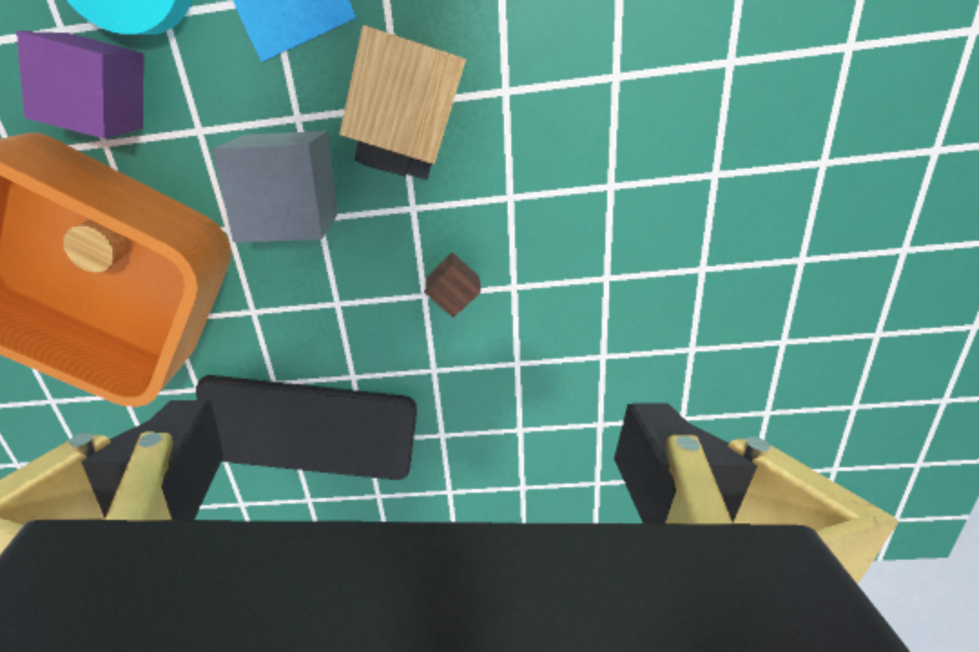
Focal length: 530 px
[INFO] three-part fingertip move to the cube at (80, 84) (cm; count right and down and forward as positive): [-15.9, -6.8, 16.5]
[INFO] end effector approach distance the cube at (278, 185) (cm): 15.2
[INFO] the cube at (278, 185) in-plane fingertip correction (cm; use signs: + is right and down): [-6.9, -2.4]
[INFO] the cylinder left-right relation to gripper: left
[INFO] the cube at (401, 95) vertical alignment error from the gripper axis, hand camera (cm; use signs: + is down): -6.5
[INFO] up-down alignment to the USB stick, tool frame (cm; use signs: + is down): -2.8
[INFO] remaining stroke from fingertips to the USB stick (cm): 18.7
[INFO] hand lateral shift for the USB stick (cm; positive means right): -1.6
